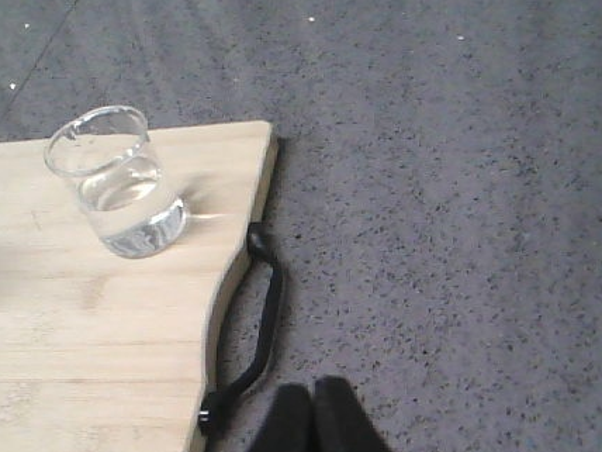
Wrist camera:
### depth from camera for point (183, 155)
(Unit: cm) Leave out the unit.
39.8

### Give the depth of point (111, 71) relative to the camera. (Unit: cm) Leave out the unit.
52.4

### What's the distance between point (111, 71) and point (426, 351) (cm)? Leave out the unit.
34.7

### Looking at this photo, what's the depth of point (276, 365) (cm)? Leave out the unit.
30.3

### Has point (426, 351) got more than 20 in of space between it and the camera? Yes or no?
No.

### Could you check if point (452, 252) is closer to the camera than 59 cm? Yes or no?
Yes.

